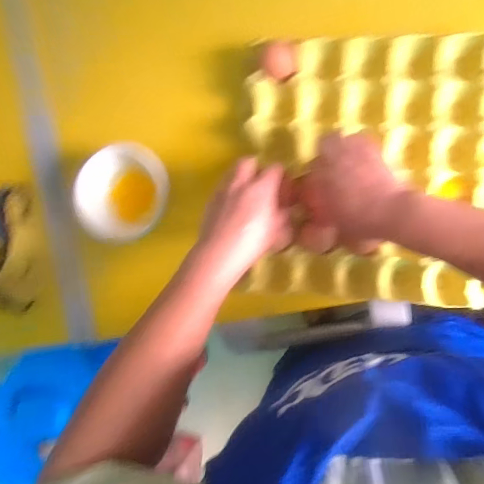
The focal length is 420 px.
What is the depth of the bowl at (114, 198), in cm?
52.2
